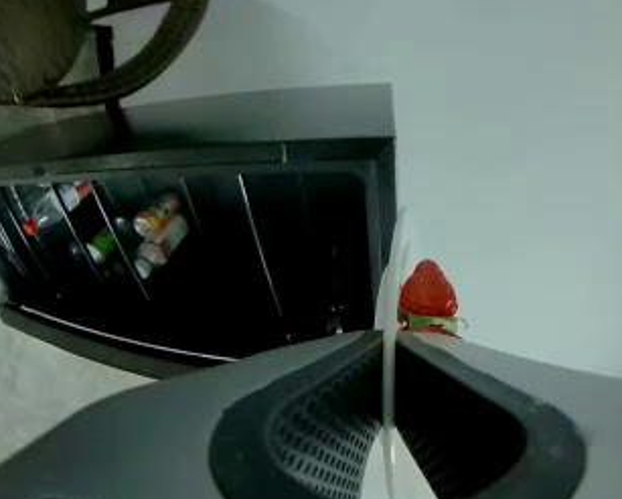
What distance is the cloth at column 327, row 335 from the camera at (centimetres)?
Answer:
No cloth in view, so I can't say.
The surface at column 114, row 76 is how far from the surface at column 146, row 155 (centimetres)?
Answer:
~35.7 centimetres
